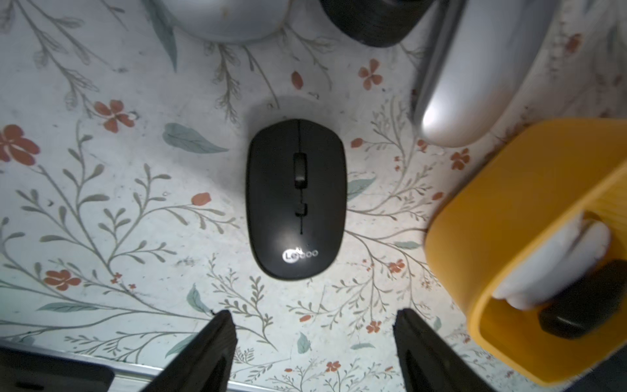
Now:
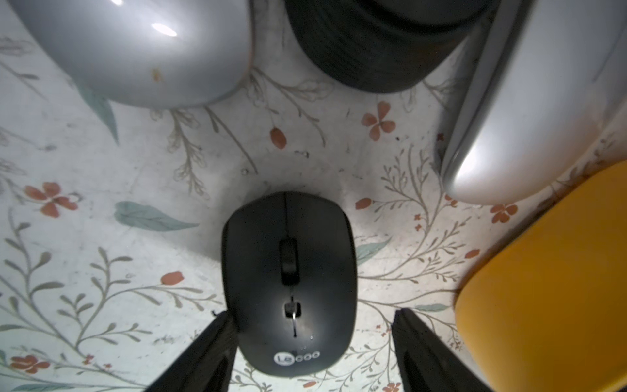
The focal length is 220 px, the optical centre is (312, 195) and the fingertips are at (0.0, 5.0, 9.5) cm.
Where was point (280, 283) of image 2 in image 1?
[292, 186]
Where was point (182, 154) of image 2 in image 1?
[224, 86]
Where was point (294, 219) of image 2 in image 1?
[305, 138]
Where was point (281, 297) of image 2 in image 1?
[293, 198]
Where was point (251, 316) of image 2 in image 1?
[266, 216]
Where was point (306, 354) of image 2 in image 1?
[308, 251]
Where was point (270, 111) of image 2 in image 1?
[293, 57]
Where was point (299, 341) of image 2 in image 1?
[303, 239]
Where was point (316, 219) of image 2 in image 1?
[321, 143]
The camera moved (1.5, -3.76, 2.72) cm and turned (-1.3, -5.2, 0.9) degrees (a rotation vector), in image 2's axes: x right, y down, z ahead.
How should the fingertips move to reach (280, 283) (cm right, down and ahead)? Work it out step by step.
Same point in image 1: (292, 186)
Lens distortion: small
Corrected for the turn = (292, 186) rotated by (1.3, 5.2, -0.9) degrees = (312, 181)
Shift in y = 181 - 283 = -102 px
Pixels from centre = 181 - 195 = -14 px
Depth = (focal length * move down - pixels from centre * move ahead) / shift = (220 * (-3.76) - (-14) * 2.72) / (-102) = (-827.2 - (-38.08)) / (-102) = -789.12 / (-102) = 7.7 cm
Right of the camera: about -1.1 cm
Down from the camera: about 2.9 cm
From the fingertips = (right, down, depth) - fingertips = (-1.1, 2.9, 7.7) - (0.0, 5.0, 9.5) = (-1.1, -2.1, -1.8) cm
Between the fingers? no
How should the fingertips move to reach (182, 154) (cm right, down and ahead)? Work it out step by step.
Same point in image 1: (224, 86)
Lens distortion: small, but non-square pixels can throw off triangulation
Estimated depth: about 8.4 cm
Right of the camera = (x - centre x) * depth / focal length = (182 - 312) * 8.4 / 220 = -5.0 cm
Down from the camera = (y - centre y) * depth / focal length = (154 - 195) * 8.4 / 220 = -1.6 cm
From the fingertips = (right, down, depth) - fingertips = (-5.0, -1.6, 8.4) - (0.0, 5.0, 9.5) = (-5.0, -6.6, -1.1) cm
Between the fingers? no
